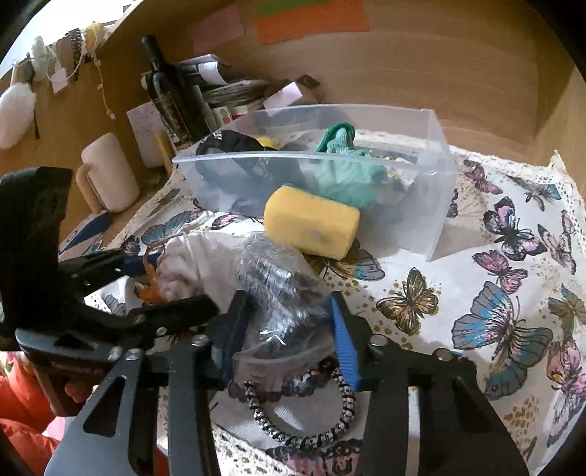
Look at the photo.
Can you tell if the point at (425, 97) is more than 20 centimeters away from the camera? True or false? True.
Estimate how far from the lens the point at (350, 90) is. That's 32.3 centimeters.
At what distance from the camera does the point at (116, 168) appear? Estimated at 31.2 centimeters.
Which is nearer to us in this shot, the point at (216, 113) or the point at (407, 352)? The point at (407, 352), it seems.
